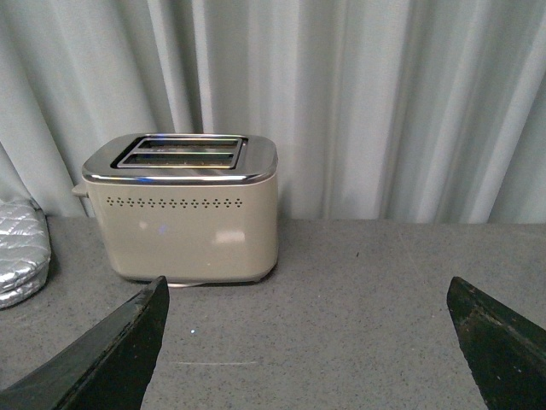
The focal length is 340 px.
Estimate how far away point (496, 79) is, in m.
0.55
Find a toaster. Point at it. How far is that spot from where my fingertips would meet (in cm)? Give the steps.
Where the fingertips would meet: pixel (300, 285), depth ≈ 10.0 cm
Toaster: pixel (191, 217), depth ≈ 42.9 cm
Forward = object depth - fingertip depth = 42.9 - 10.0 = 32.9 cm
Right of the fingertips ≈ -11.1 cm
Down from the fingertips ≈ -1.2 cm
Total distance = √(forward² + right² + down²) = √(32.9² + (-11.1)² + (-1.2)²) = 34.7 cm
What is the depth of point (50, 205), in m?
0.65
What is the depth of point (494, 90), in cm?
55.9
